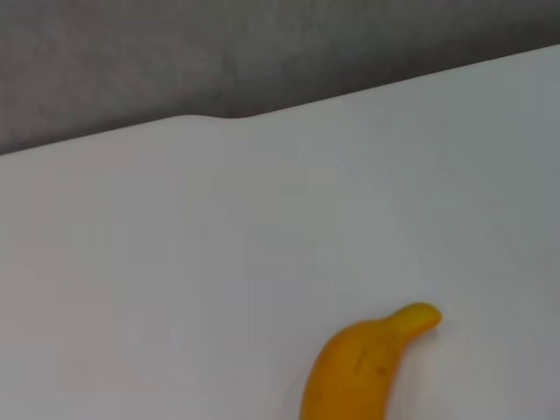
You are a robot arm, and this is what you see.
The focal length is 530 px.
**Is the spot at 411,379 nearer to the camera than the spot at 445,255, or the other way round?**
The spot at 411,379

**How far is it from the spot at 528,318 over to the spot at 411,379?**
Approximately 6.8 centimeters

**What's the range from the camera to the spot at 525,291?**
Approximately 27.6 centimeters

